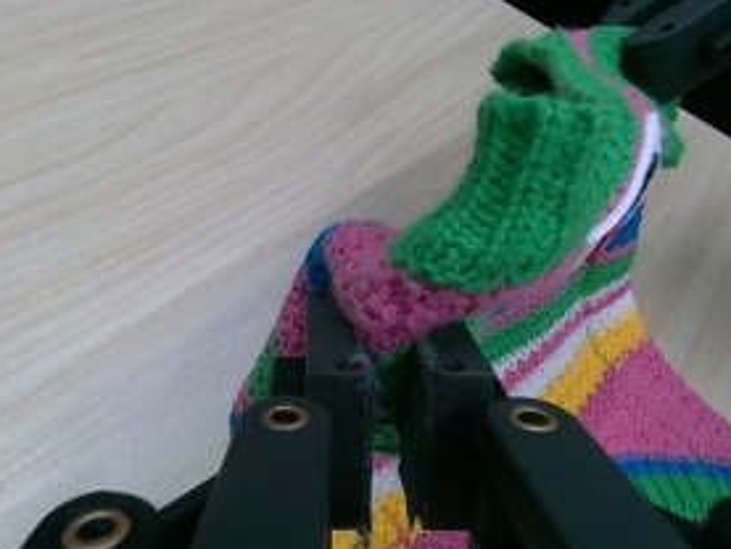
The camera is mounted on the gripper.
Between the spot at pixel column 91, row 22 and the spot at pixel column 420, row 291, the object deeper in the scene is the spot at pixel column 91, row 22.
Between the spot at pixel column 19, row 450 and the spot at pixel column 690, row 128, the object deeper in the scene is the spot at pixel column 690, row 128.
Between the spot at pixel column 17, row 389 and the spot at pixel column 539, row 204, the object deeper in the scene is the spot at pixel column 17, row 389.
